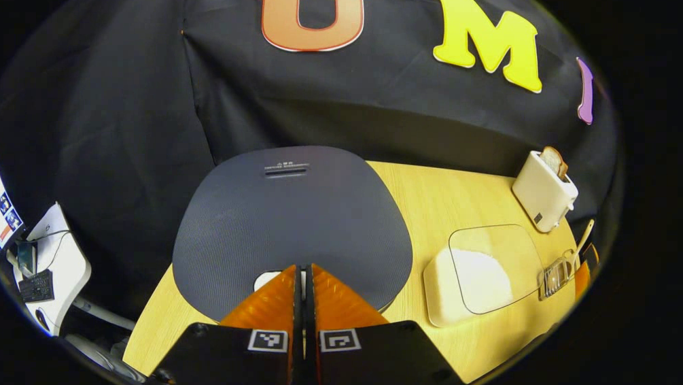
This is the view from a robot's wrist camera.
* **farther-by the spot at 403,132 vs the spot at 225,166:** 32 centimetres.
* **farther object (the spot at 260,32 | the spot at 202,194):** The spot at 260,32.
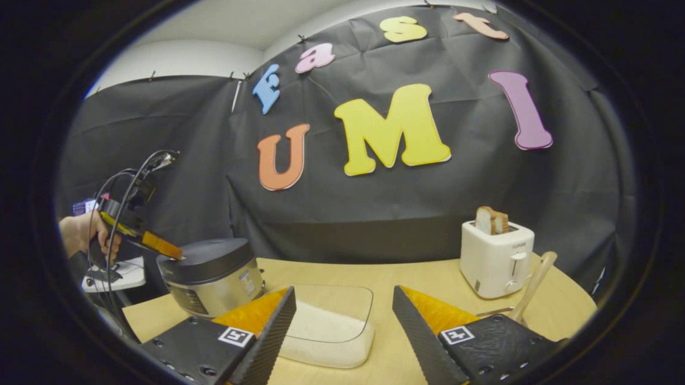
* **farther-by the spot at 215,135 vs the spot at 338,214:** 32 centimetres.
* **farther object (the spot at 397,259 | the spot at 381,291):** The spot at 397,259.
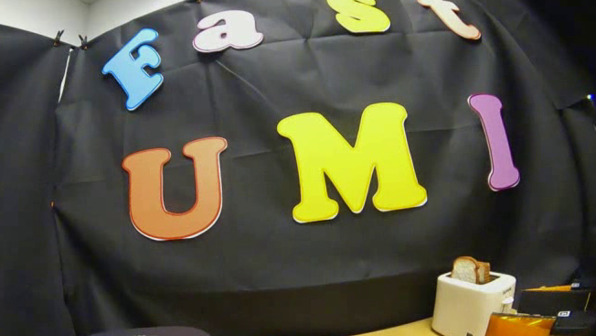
* **farther-by the spot at 159,93 vs the spot at 432,133:** 14 centimetres.
* **farther object (the spot at 182,293 | the spot at 100,165):** The spot at 100,165.
